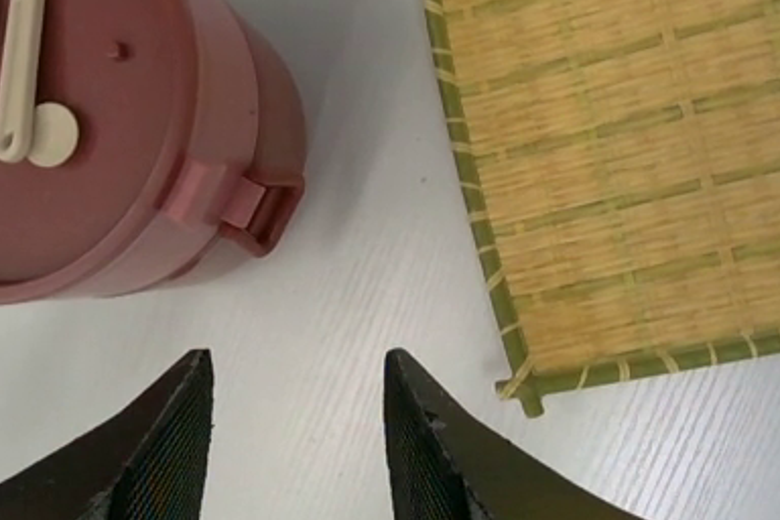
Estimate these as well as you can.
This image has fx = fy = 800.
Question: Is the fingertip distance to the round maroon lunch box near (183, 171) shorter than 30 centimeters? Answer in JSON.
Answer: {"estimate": true}

